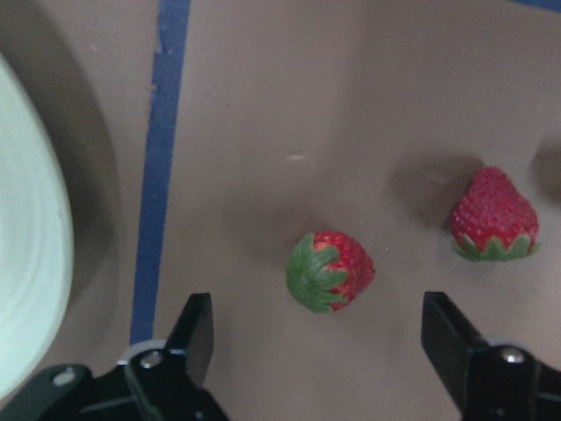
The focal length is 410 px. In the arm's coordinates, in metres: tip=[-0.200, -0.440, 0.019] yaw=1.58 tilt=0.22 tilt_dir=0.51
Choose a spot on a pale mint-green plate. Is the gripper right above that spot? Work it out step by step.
Pale mint-green plate: pixel (36, 221)
Where the gripper would land: (317, 308)
Error right in the image ~ -0.097 m
Error up in the image ~ 0.042 m
Image right, in the arm's axes = (cos(yaw), sin(yaw)) = (cos(1.58), sin(1.58)) = (-0.009, 1.000)
Image up, in the arm's axes = (-sin(yaw), cos(yaw)) = (-1.000, -0.009)
Move = error right * image right + error up * image up = -0.097 * (-0.009, 1.000) + 0.042 * (-1.000, -0.009) = (-0.041, -0.097) m
Target = tip + move = (-0.200, -0.440) + (-0.041, -0.097) = (-0.241, -0.537) m
Length of the move = sqrt((-0.041)**2 + (-0.097)**2) = 0.105 m
Lined up (within 0.02 m)? 0.105 >= 0.02, so no
